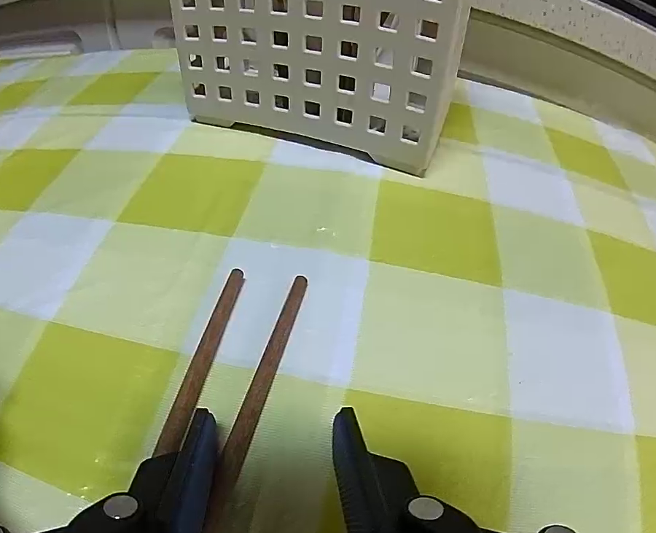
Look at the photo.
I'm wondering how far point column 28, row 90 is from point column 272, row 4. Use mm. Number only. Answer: 263
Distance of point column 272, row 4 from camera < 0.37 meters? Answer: Yes.
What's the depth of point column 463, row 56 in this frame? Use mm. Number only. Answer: 353
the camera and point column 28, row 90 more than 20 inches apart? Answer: No.
